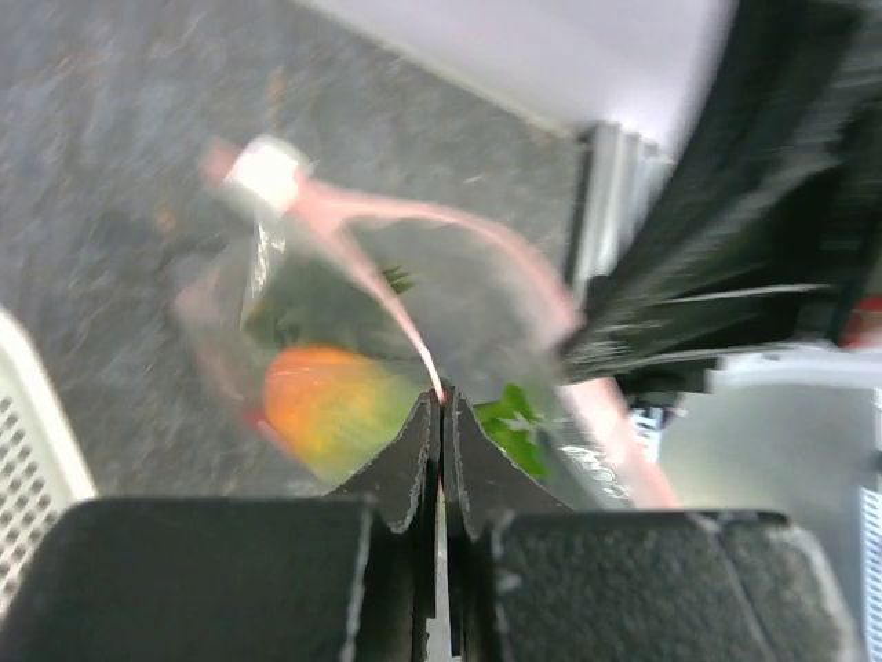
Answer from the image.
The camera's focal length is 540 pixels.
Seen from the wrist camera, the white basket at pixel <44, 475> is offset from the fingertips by 273 mm left.
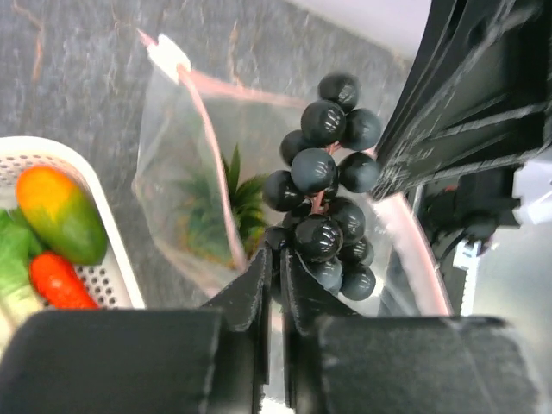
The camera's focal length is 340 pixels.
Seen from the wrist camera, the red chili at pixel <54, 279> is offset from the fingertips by 235 mm left.
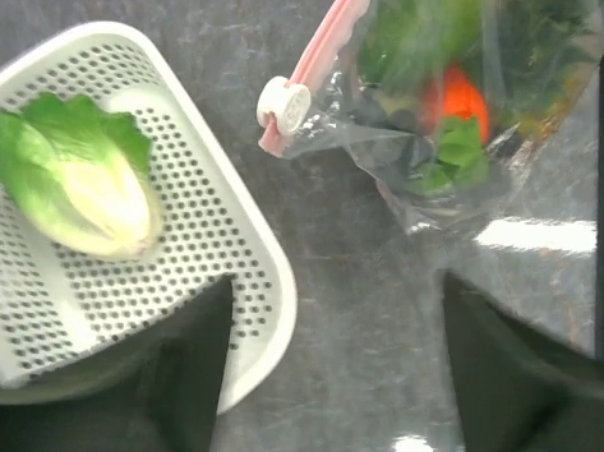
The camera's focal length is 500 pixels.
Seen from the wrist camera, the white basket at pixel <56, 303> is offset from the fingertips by 268 mm left.
